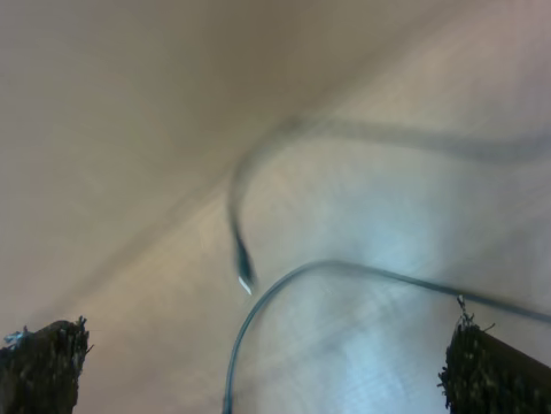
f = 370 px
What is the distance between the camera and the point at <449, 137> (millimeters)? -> Its depth is about 273 millimeters.
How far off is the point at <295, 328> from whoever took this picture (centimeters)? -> Somewhere near 29.3 centimeters.
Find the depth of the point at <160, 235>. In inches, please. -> Close to 13.8 inches.
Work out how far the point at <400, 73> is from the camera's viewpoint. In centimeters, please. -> The point at <400, 73> sits about 29.3 centimeters away.
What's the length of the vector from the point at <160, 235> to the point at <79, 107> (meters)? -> I get 0.159 meters.
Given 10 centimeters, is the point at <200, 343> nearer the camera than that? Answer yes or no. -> No.
